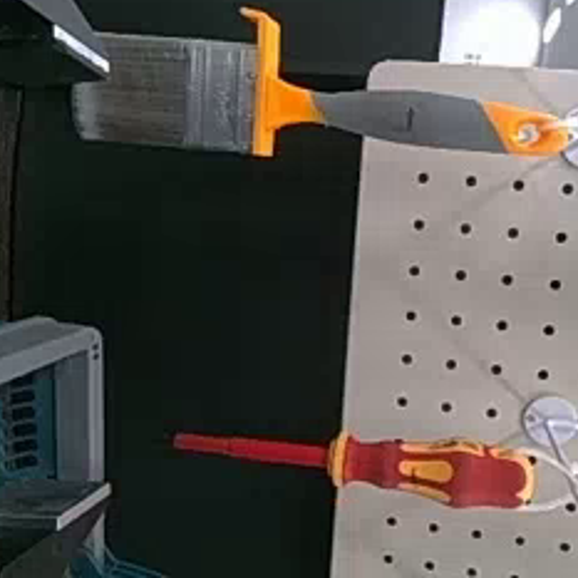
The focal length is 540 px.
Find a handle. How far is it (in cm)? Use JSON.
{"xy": [467, 472], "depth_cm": 26.0}
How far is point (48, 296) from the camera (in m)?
0.395
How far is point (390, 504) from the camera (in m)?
0.367
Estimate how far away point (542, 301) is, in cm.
33.3
